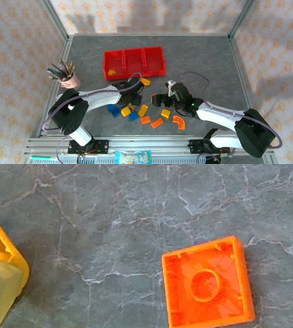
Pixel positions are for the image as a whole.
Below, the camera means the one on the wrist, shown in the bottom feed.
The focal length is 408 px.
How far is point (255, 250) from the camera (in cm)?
16.3
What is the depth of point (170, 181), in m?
0.192
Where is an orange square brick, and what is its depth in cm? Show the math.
Location: (206, 283)
Edge pixels: (165, 292), (248, 277)
Apparent size = sqrt((248 - 165)^2 + (292 - 277)^2) = 84 px
Physical size: about 3.3 cm
Distance = focal length * physical size / apparent size = 408 * 3.3 / 84 = 16.0 cm
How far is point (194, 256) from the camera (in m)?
0.164
